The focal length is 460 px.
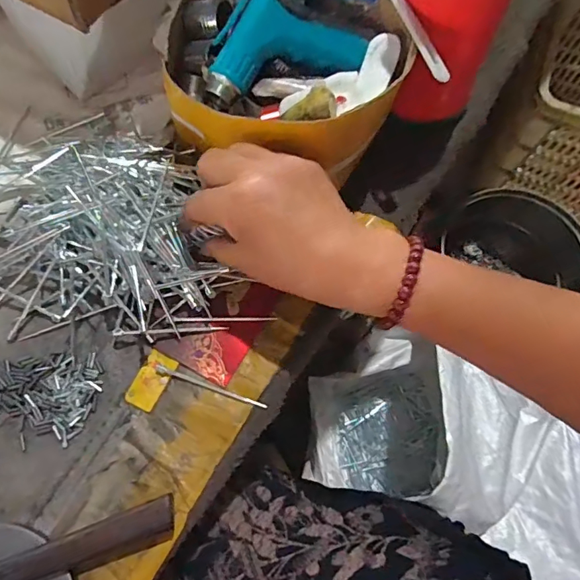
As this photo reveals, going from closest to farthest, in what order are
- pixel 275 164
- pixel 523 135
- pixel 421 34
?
pixel 275 164 < pixel 421 34 < pixel 523 135

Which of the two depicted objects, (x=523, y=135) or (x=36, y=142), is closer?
(x=36, y=142)

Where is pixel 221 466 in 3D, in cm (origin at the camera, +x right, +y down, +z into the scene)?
(-5.1, 12.8, 32.1)

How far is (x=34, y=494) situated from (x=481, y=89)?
519mm

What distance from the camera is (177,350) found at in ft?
1.145

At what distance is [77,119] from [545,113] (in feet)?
2.849

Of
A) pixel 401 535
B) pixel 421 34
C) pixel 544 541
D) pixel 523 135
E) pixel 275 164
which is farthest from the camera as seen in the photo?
pixel 523 135

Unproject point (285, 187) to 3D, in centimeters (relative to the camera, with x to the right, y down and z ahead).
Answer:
(-0.5, -6.4, 29.1)

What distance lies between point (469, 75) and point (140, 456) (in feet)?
1.312

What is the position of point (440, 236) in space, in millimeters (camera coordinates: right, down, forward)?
(281, -100, 912)

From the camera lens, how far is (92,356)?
13.66 inches

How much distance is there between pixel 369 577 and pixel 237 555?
116 mm

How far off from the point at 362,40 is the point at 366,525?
16.16 inches

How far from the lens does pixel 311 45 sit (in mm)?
352

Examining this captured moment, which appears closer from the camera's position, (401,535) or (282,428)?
(401,535)

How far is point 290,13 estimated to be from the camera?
1.111 feet

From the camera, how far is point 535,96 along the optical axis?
3.127ft

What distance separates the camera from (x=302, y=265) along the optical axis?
291 mm

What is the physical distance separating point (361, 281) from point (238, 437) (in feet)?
0.479

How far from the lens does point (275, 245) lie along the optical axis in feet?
0.955

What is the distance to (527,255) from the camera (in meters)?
1.066

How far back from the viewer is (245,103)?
1.123ft
